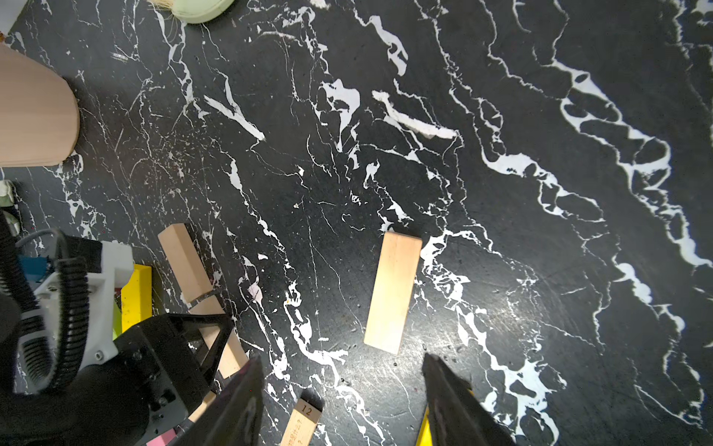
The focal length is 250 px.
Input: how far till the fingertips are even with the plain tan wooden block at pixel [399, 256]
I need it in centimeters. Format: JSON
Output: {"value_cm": 10.3}
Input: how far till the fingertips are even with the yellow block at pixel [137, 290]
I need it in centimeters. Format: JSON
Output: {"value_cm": 15.5}
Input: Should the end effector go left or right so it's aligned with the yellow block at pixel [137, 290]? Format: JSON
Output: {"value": "left"}
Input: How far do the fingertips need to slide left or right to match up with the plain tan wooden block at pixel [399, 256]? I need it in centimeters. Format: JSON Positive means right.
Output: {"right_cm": 4.0}
